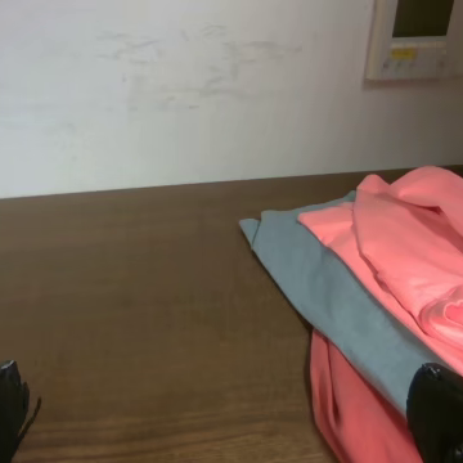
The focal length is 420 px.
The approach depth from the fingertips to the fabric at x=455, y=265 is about 25 cm.
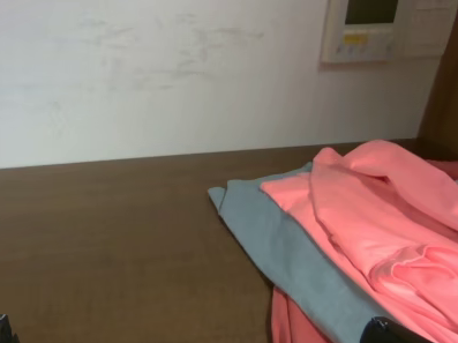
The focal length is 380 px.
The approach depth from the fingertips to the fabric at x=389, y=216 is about 28 cm.
